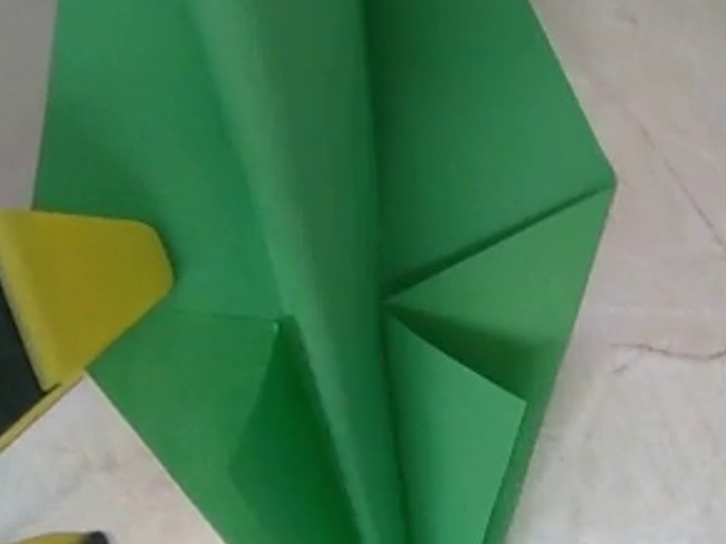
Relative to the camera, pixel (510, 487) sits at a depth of 0.197 metres.
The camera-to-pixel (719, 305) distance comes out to 0.171 metres.
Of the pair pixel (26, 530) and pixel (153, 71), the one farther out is pixel (26, 530).
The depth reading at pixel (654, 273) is 0.177 metres.
